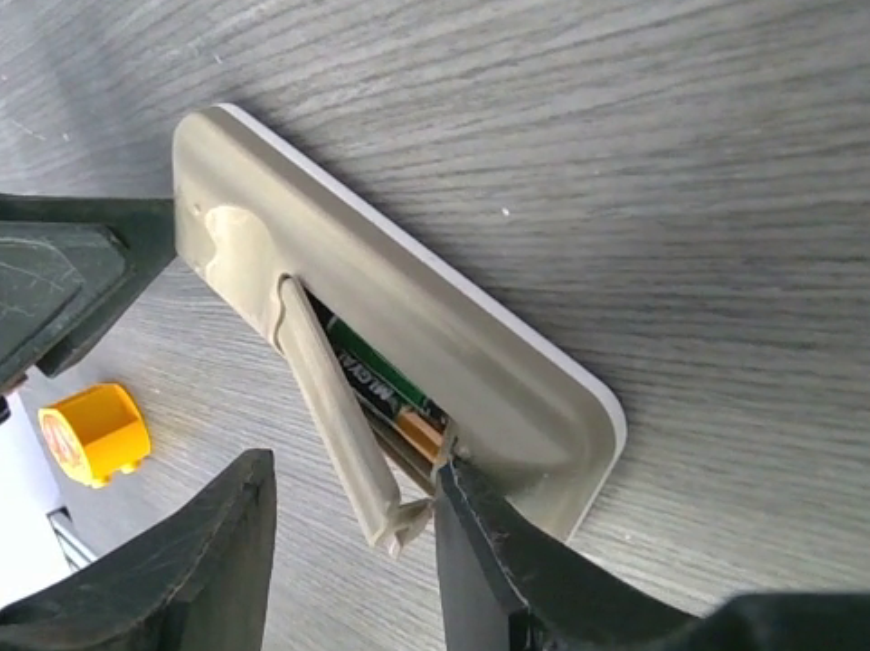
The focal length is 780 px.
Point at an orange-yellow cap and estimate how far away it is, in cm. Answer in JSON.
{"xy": [91, 425], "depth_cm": 35.7}
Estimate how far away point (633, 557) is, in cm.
15.6
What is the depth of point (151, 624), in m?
0.07
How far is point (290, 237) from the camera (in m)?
0.17
